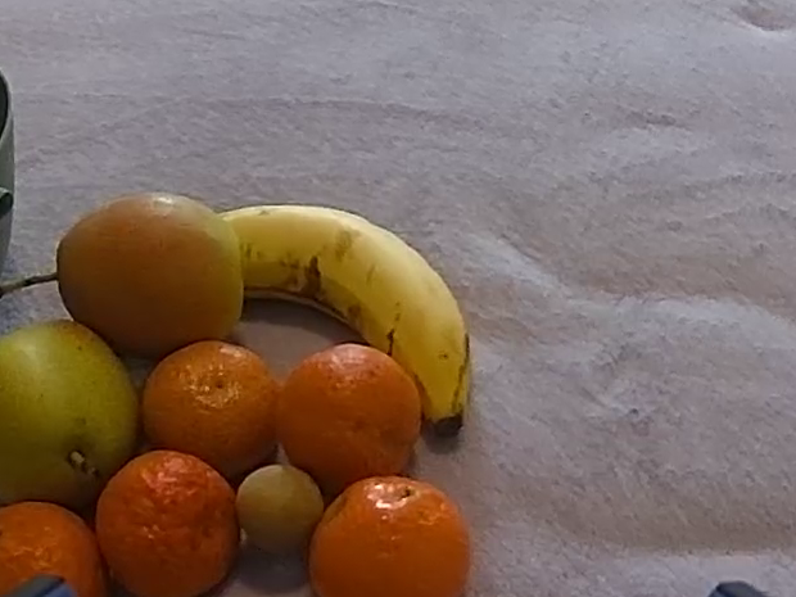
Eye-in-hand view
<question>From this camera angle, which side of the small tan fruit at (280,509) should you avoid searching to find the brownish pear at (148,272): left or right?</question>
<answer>Right</answer>
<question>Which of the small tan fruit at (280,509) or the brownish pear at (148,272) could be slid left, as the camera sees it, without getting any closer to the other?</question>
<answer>The brownish pear</answer>
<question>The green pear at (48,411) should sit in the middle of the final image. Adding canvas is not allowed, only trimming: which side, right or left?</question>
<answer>Right</answer>
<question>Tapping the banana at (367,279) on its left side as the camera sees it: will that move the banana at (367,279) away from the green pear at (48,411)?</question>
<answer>Yes</answer>
